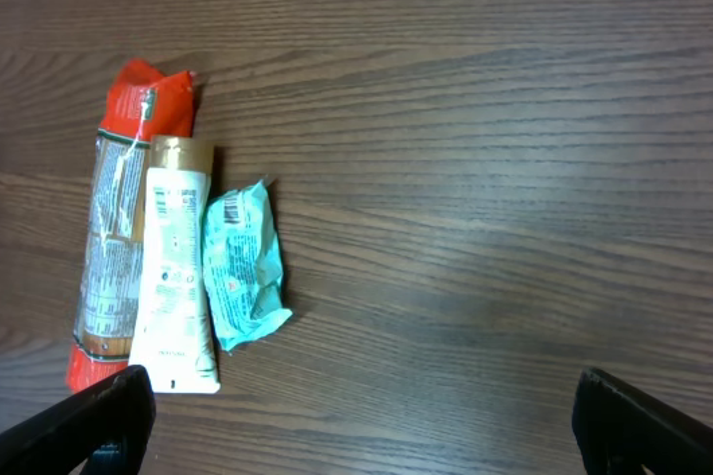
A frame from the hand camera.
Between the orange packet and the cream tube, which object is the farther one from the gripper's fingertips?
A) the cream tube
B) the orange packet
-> B
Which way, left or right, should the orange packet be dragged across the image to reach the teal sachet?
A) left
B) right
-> B
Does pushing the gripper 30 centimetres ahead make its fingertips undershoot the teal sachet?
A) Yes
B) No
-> B
